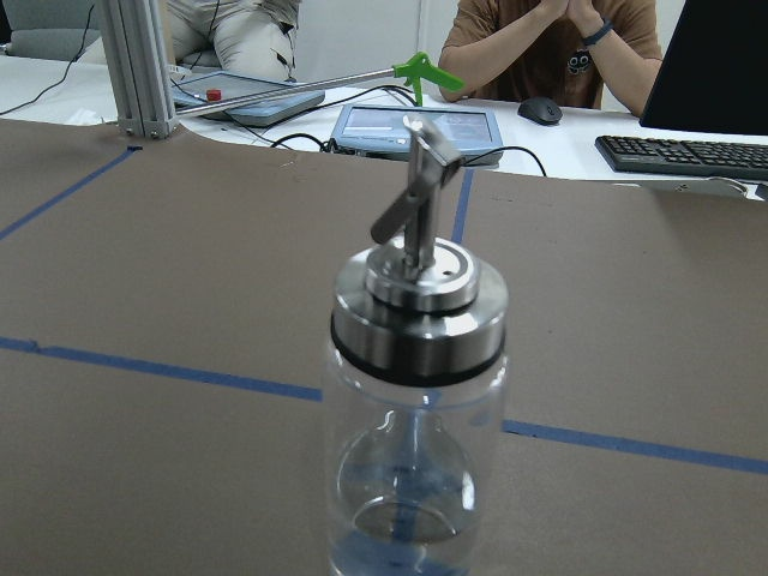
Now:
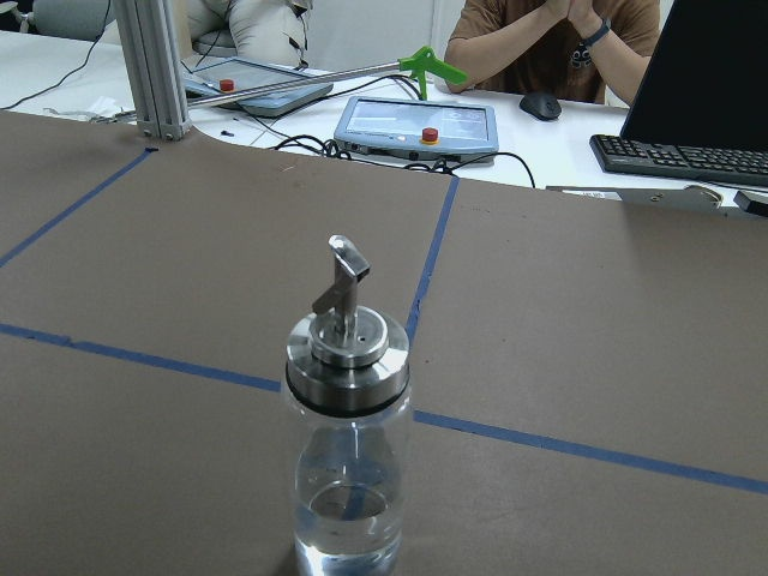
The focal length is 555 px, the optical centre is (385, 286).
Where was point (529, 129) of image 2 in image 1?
[531, 132]
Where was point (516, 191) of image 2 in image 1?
[538, 181]
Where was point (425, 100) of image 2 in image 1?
[421, 106]
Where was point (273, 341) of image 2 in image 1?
[281, 340]
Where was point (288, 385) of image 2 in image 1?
[337, 349]
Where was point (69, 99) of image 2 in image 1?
[45, 113]
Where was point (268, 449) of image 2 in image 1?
[284, 465]
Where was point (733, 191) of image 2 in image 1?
[752, 186]
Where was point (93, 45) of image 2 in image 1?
[71, 63]
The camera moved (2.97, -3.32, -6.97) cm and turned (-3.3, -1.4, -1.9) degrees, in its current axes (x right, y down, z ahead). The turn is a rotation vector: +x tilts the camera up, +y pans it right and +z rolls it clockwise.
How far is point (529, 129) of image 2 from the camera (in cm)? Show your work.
Same point in image 1: (531, 132)
Lens distortion: small
With the camera's turn undone = (531, 132) rotated by (3.3, 1.4, 1.9) degrees = (554, 101)
Shift in y = 101 - 129 = -28 px
Pixels from centre = 101 - 286 = -185 px
Depth = (focal length * move down - pixels from centre * move ahead) / shift = (555 * (-3.32) - (-185) * (-6.97)) / (-28) = (-1842.6 - 1289.45) / (-28) = -3132.05 / (-28) = 111.9 cm
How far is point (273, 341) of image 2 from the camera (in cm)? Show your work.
Same point in image 1: (281, 340)
Lens distortion: small
With the camera's turn undone = (281, 340) rotated by (3.3, 1.4, 1.9) degrees = (294, 304)
Shift in y = 304 - 341 = -37 px
Pixels from centre = 304 - 286 = 18 px
Depth = (focal length * move down - pixels from centre * move ahead) / shift = (555 * (-3.32) - 18 * (-6.97)) / (-37) = (-1842.6 - (-125.46)) / (-37) = -1717.14 / (-37) = 46.4 cm
